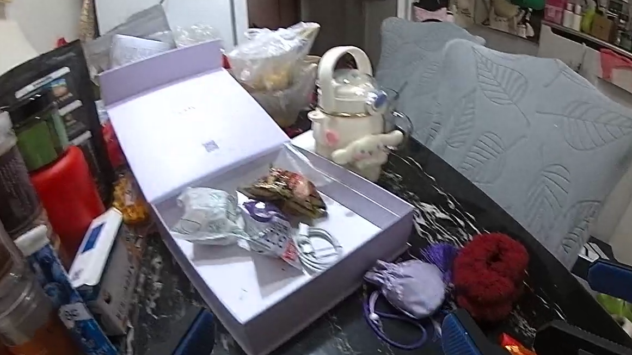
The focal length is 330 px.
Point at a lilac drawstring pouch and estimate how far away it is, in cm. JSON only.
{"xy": [406, 287], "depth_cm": 30.1}
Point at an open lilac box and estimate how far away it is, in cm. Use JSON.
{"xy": [240, 287], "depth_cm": 33.9}
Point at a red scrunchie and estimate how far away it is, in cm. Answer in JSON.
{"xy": [490, 281], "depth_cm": 28.2}
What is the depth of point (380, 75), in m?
1.05
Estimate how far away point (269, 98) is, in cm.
59.1
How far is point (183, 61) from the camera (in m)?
0.48
